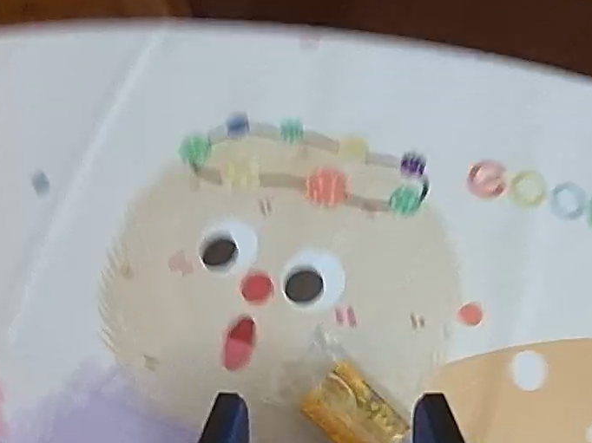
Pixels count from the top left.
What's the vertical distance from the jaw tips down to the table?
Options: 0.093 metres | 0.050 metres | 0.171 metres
0.093 metres

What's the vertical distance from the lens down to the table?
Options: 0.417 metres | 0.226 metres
0.226 metres

